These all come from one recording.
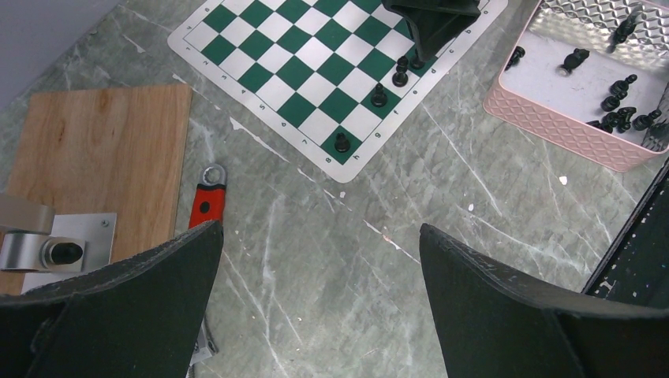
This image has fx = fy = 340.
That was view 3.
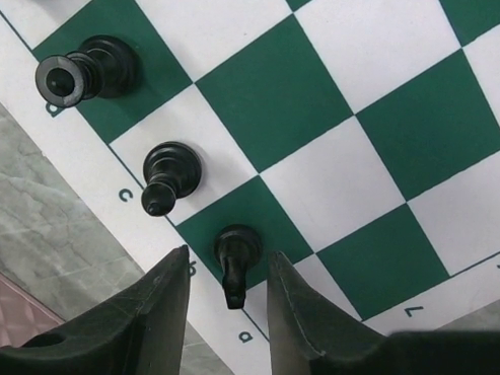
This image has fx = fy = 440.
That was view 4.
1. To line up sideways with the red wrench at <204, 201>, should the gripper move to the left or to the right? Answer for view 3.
left
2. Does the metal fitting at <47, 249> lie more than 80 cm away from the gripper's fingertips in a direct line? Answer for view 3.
no
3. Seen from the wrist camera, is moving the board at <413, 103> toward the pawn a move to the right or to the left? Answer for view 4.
left
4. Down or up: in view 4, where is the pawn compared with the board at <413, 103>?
down
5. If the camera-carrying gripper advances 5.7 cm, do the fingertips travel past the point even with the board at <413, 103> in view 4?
yes
